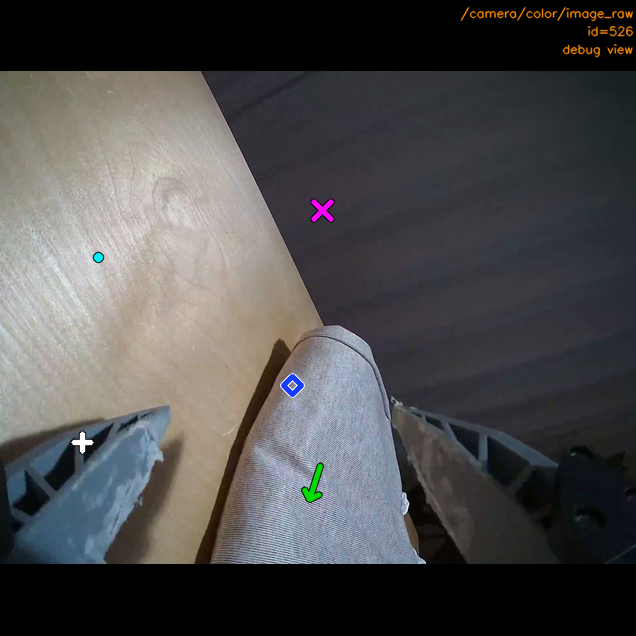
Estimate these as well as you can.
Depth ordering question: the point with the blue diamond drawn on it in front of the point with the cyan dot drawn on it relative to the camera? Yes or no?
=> no
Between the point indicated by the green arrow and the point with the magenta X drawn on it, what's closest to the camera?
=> the point indicated by the green arrow
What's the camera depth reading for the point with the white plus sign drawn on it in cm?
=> about 7.0 centimeters
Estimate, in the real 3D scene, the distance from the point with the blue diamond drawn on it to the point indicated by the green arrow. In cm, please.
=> about 8.6 centimeters
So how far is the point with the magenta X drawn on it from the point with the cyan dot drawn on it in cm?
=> about 81.7 centimeters
